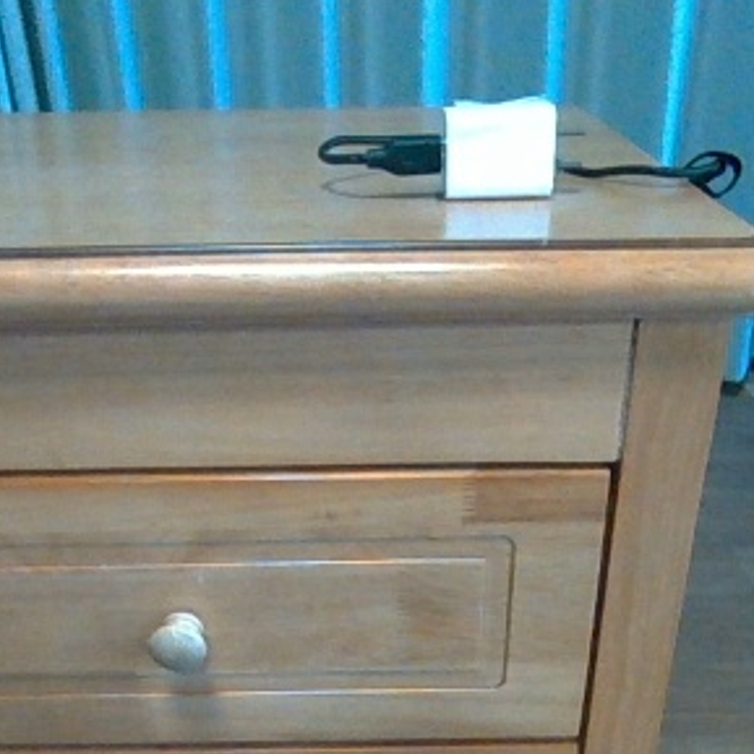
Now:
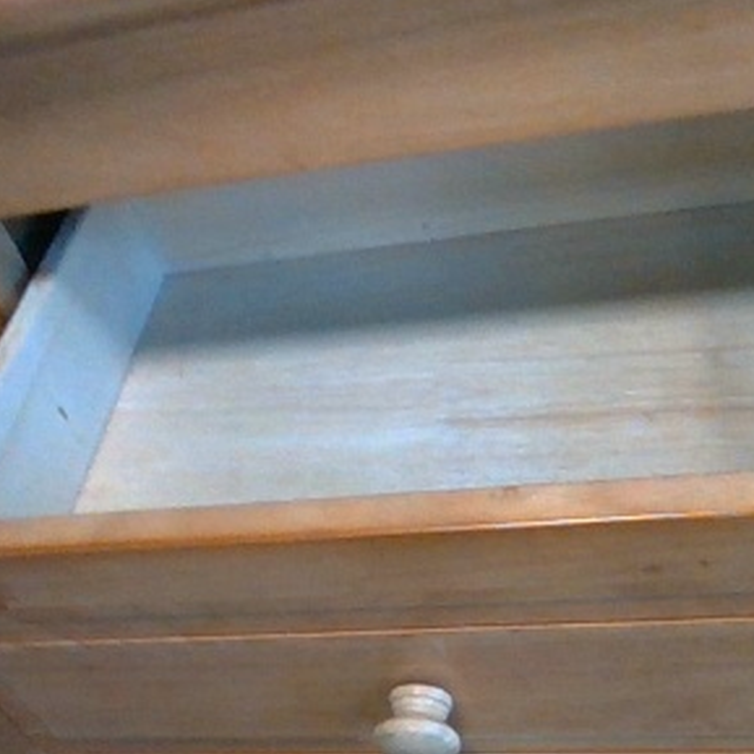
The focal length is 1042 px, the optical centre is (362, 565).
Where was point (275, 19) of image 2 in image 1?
[55, 346]
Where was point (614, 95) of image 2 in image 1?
[323, 440]
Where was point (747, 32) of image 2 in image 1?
[422, 408]
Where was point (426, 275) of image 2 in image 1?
hidden
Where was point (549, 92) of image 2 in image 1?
[272, 432]
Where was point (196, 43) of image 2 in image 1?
out of view
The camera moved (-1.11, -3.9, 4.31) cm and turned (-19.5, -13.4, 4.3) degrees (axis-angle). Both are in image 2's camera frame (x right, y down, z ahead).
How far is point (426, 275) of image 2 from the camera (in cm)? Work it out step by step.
Same point in image 1: hidden, so can't triangulate
Estimated depth ≈ 49.7 cm
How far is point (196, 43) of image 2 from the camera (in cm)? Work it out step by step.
Same point in image 1: out of view, so can't triangulate
Estimated depth ≈ 33.4 cm
